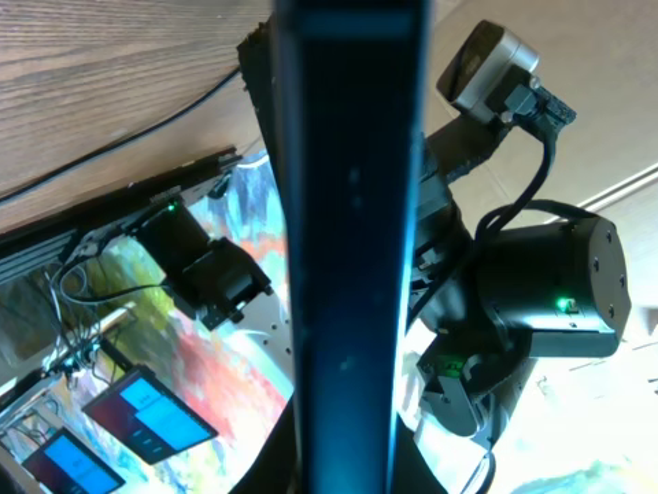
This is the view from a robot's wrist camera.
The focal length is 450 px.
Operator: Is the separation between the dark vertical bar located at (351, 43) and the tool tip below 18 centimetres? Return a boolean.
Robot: True
